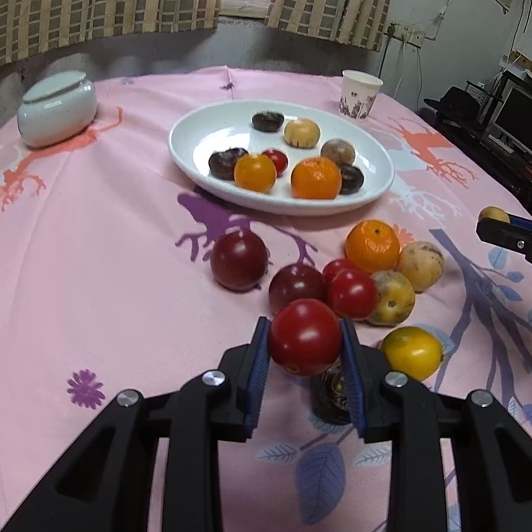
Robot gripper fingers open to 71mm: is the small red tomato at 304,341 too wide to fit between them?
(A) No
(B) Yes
A
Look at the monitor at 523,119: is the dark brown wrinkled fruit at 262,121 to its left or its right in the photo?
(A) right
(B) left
B
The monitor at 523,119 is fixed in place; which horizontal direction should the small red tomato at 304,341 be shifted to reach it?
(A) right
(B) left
A
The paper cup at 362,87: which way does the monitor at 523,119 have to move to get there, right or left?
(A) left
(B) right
A
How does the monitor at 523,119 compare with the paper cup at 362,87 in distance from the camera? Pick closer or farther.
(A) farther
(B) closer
A
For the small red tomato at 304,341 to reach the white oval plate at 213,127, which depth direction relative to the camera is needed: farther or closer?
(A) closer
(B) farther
B
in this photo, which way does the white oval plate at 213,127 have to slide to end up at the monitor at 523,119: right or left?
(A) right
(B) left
A
